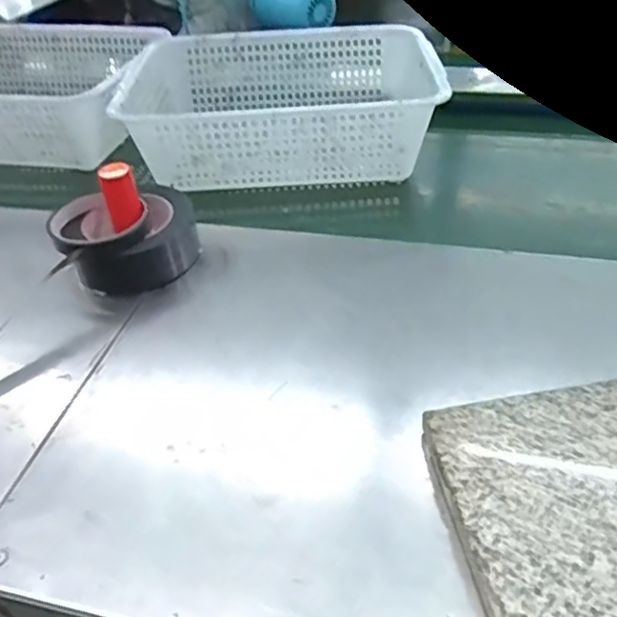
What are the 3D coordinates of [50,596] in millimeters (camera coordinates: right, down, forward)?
(-157, 176, 393)

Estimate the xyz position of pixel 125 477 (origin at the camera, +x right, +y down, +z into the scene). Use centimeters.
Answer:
(-12.9, 11.9, 45.1)

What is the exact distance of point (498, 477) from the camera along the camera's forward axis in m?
0.405

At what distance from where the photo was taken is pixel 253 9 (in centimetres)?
116.9

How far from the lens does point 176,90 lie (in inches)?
37.28

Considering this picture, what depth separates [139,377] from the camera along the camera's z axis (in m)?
0.513

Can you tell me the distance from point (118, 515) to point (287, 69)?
2.408 feet

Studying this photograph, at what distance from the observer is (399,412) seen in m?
0.481

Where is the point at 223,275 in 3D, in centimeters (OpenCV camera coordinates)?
(-8.2, -3.2, 62.1)

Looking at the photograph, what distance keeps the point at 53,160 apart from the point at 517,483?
2.584 feet

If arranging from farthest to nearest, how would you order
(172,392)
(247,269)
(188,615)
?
(247,269)
(172,392)
(188,615)

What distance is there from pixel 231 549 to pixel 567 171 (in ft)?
2.051

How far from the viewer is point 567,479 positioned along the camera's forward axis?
15.70 inches

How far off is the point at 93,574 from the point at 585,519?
0.987 ft

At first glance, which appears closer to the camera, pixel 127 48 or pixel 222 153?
pixel 222 153

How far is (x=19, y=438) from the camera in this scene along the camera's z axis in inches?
18.93

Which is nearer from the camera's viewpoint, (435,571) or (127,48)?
(435,571)

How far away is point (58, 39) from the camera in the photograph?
1.057m

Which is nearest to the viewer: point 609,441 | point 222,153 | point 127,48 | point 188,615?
point 188,615

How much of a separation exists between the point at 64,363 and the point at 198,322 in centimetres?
12.2

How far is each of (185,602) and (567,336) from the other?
1.151ft

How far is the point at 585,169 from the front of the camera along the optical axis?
31.17 inches
